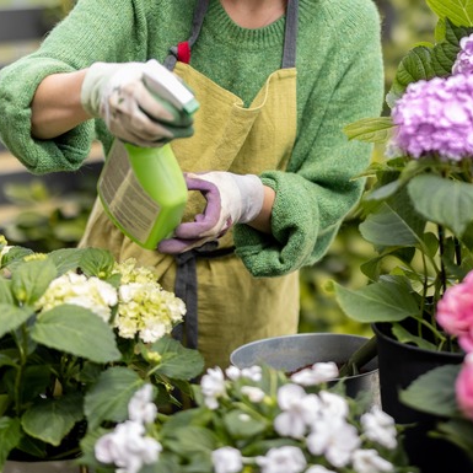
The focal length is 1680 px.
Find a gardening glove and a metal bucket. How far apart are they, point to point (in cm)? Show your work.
Gardening glove: pixel (133, 105), depth ≈ 206.5 cm
Metal bucket: pixel (310, 355), depth ≈ 235.5 cm
Offset in the image plane ≈ 39.0 cm
Depth offset = 235.5 - 206.5 = 29.0 cm
Total distance = sqrt(offset in the image plane^2 + depth offset^2) = sqrt(39.0^2 + 29.0^2) = 48.6 cm
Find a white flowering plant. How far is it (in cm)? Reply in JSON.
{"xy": [31, 344], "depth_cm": 203.8}
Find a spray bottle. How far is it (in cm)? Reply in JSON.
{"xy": [149, 176], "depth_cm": 212.2}
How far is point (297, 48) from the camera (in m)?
2.632
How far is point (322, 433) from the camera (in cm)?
182.9
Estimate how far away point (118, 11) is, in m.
2.572
